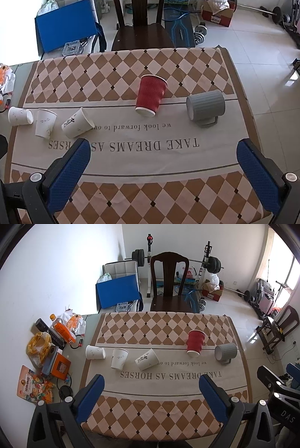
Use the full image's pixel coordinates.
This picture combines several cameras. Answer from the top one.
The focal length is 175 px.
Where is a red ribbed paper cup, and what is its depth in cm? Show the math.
Location: (150, 94)
Opposite edges: (146, 115), (155, 75)
Size in the image = sqrt((155 - 146)^2 + (115 - 75)^2) = 41 px
Physical size ≈ 12.8 cm
Depth = focal length * physical size / size in the image = 175 * 12.8 / 41 = 54.6 cm
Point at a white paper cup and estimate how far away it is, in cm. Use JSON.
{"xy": [20, 116], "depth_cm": 46.6}
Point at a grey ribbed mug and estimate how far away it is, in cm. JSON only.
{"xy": [206, 108], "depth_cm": 50.2}
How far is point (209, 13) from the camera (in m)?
2.03
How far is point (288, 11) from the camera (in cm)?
225.7
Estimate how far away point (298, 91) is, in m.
1.57
